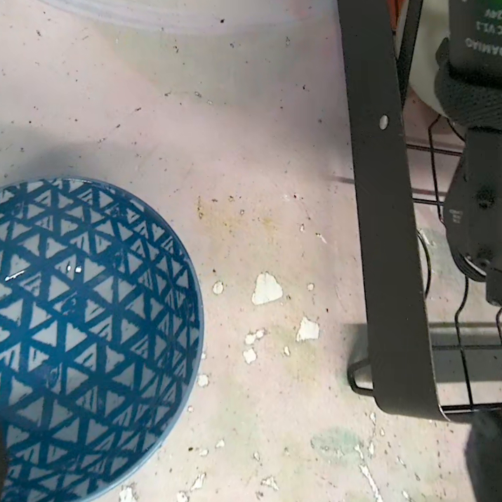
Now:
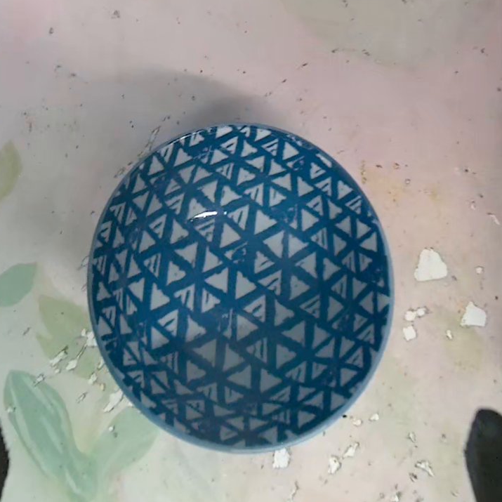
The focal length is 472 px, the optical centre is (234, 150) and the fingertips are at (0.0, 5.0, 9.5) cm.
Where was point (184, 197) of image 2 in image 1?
[3, 255]
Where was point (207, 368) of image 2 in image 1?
[31, 430]
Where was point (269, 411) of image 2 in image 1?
[88, 463]
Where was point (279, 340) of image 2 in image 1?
[110, 386]
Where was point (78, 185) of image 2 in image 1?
out of view
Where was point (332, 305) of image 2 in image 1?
[158, 343]
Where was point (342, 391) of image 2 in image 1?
[155, 429]
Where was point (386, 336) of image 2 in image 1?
[196, 368]
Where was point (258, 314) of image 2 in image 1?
[89, 363]
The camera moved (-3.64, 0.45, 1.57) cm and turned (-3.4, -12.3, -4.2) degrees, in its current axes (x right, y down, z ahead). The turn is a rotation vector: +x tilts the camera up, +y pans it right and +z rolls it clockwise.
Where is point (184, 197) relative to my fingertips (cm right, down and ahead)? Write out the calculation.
In image 1: (3, 255)
Lens distortion: small
Corrected for the turn = (3, 255) rotated by (3.4, 12.3, 4.2) degrees = (115, 207)
Disparity in x = 115 - 184 = -69 px
Pixels from centre = 115 - 234 = -119 px
Depth = (focal length * move right - pixels from centre * move ahead) / disparity = (472 * (-3.64) - (-119) * 1.57) / (-69) = (-1718.08 - (-186.83)) / (-69) = -1531.25 / (-69) = 22.2 cm
Right of the camera = (x - centre x) * depth / focal length = (184 - 234) * 22.2 / 472 = -2.4 cm
Down from the camera = (y - centre y) * depth / focal length = (197 - 150) * 22.2 / 472 = 2.2 cm
From the fingertips = (right, down, depth) - fingertips = (-2.4, 2.2, 22.2) - (0.0, 5.0, 9.5) = (-2.4, -2.8, 12.7) cm
Would the fingertips close on that exact spot? no
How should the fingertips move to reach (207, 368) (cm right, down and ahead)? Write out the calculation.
In image 1: (31, 430)
Lens distortion: small
Corrected for the turn = (31, 430) rotated by (3.4, 12.3, 4.2) degrees = (130, 366)
Disparity in x = 130 - 207 = -77 px
Pixels from centre = 130 - 234 = -104 px
Depth = (focal length * move right - pixels from centre * move ahead) / disparity = (472 * (-3.64) - (-104) * 1.57) / (-77) = (-1718.08 - (-163.28)) / (-77) = -1554.8 / (-77) = 20.2 cm
Right of the camera ≈ -1.1 cm
Down from the camera ≈ 8.7 cm
From the fingertips = (right, down, depth) - fingertips = (-1.1, 8.7, 20.2) - (0.0, 5.0, 9.5) = (-1.1, 3.7, 10.7) cm
Would the fingertips close on that exact spot? no
